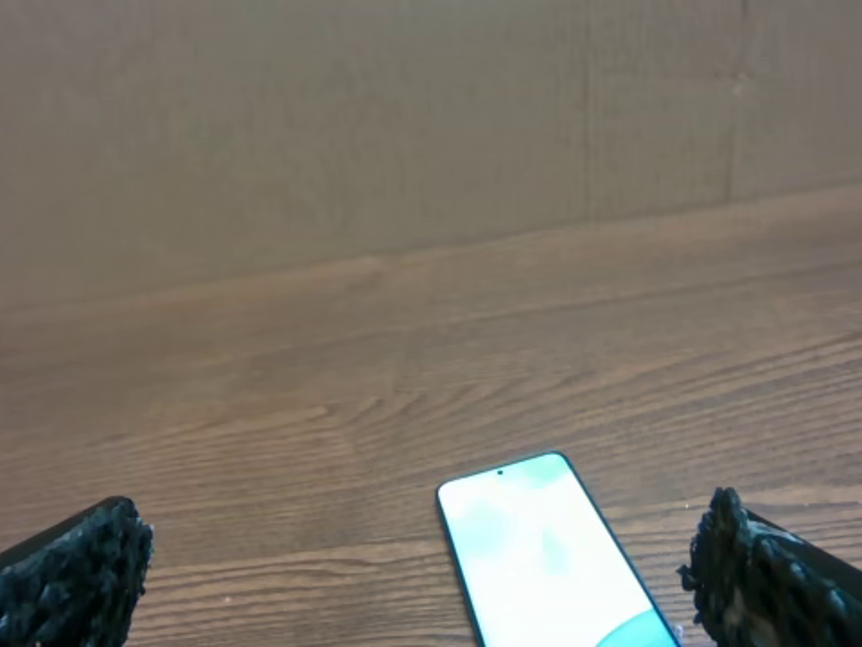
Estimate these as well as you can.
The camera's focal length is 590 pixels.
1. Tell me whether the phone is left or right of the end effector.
right
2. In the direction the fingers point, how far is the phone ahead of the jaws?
10.5 cm
